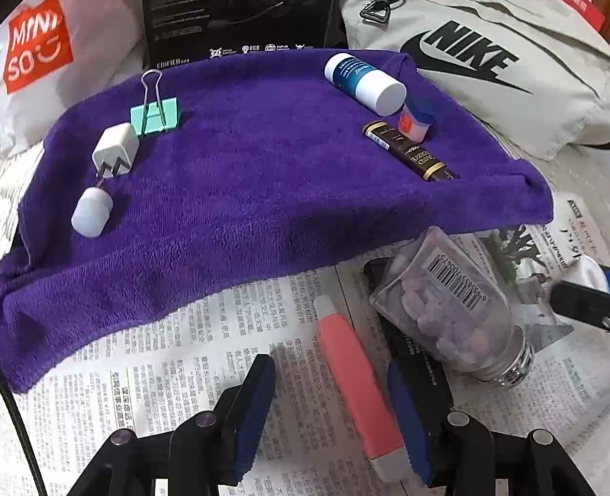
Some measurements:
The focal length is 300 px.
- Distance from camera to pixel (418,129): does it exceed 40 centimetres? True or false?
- false
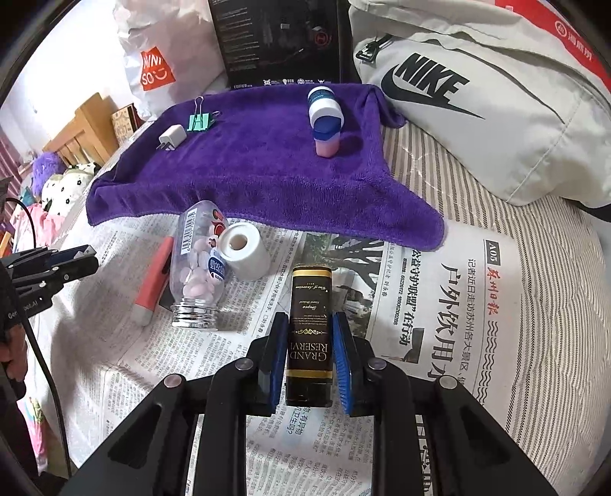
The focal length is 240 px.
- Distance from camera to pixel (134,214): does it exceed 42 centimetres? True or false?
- false
